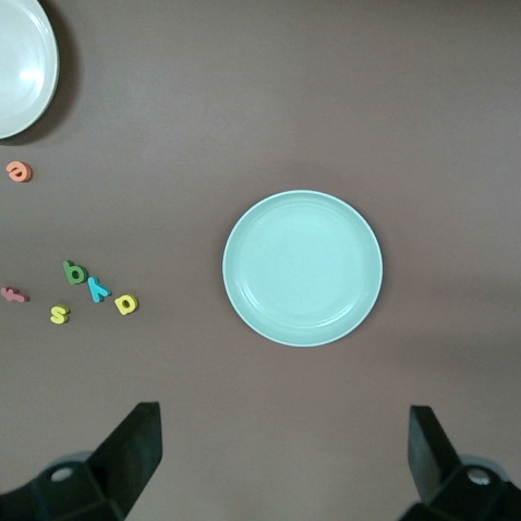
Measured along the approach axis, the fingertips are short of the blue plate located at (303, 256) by 38.4 cm.
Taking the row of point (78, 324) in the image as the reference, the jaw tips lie below it.
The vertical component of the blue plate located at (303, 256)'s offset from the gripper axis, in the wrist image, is 2.1 cm up.
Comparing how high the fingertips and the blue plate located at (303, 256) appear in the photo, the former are lower.
